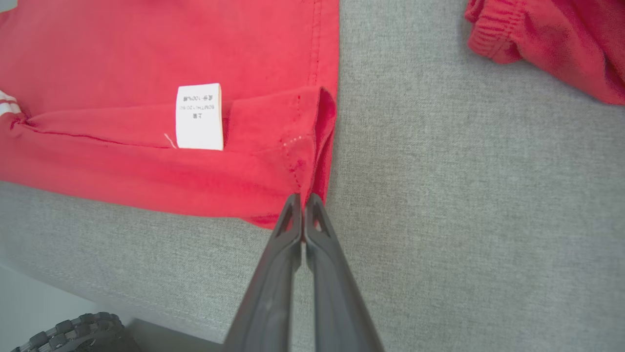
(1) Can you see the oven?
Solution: no
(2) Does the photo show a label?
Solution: yes
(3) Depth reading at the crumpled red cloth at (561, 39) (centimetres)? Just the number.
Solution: 10.1
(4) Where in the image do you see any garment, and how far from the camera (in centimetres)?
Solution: (147, 49), 16.9 cm
